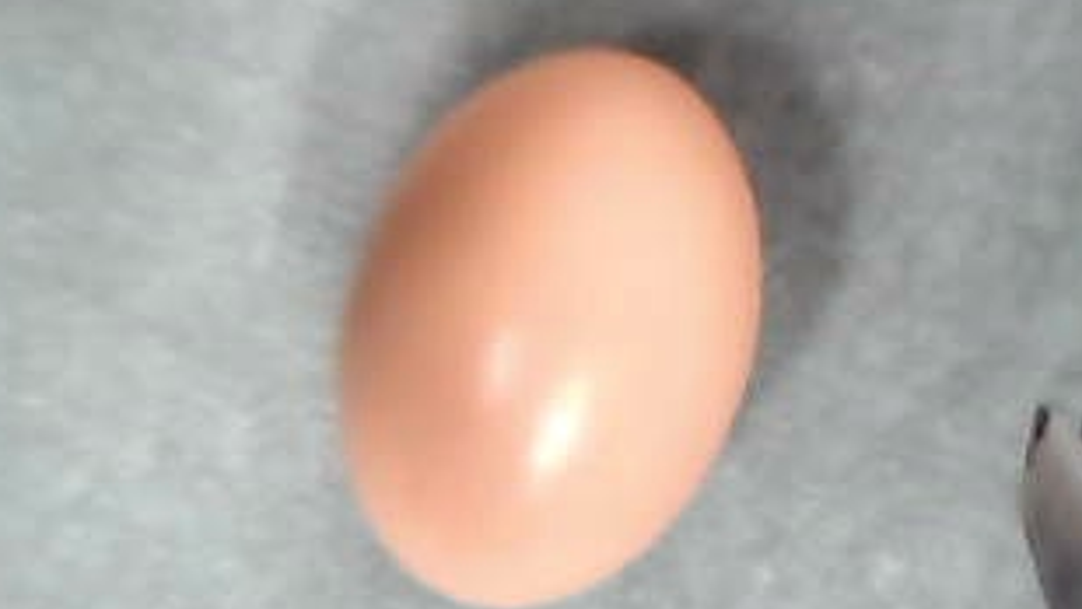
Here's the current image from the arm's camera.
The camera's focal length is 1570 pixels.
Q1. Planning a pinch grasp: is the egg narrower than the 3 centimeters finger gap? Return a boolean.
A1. False

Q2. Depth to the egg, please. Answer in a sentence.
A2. It's about 15.9 centimeters away.

